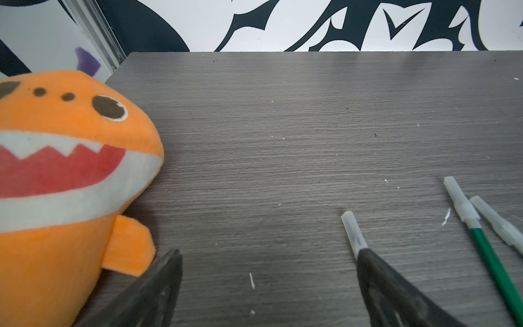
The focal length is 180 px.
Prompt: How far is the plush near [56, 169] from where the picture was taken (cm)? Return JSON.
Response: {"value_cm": 10.8}

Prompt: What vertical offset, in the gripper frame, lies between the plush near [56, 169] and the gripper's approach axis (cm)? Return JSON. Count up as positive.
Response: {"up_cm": 3.3}

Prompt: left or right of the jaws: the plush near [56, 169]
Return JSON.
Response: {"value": "left"}

